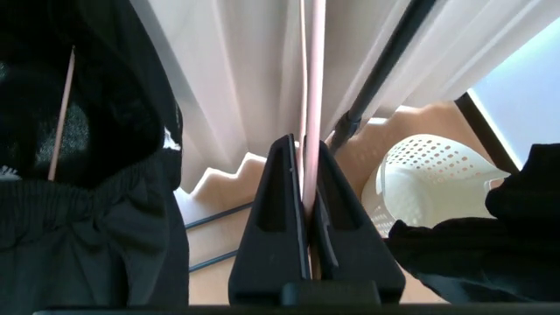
Question: Quick one: depth of point (402,211)? Roughly is fine.
Answer: ~1222 mm

Question: i need the depth for point (212,148)
Roughly is fine.
Answer: ~918 mm

Question: Which of point (431,88) and point (515,251) is the camera farther from?
Answer: point (431,88)

Question: I need to know: is point (209,222) over 3000 mm from the camera? Answer yes or no.
Answer: no

Question: Depth to point (69,64), please. Roughly is fine.
Answer: ~263 mm

